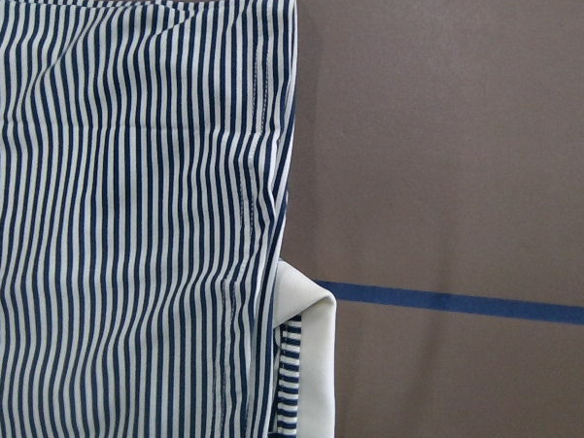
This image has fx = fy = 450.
Prompt: Along the viewing direction, how far away is point <491, 264>?
Response: I'd say 252 millimeters.

Prompt: Along the viewing direction, how far away is point <95, 50>?
Response: I'd say 255 millimeters.

Prompt: Along the viewing direction, how far away is point <255, 105>?
Response: I'd say 249 millimeters.

Prompt: Along the viewing direction, how far away is point <310, 142>?
Response: I'd say 259 millimeters.

Prompt: Along the viewing direction, how far away is point <257, 23>?
Response: I'd say 252 millimeters.

Prompt: Along the viewing direction, how far away is point <496, 17>?
Response: I'd say 260 millimeters.

Prompt: Point <95, 50> to point <310, 142>, how far?
Response: Around 133 millimeters.

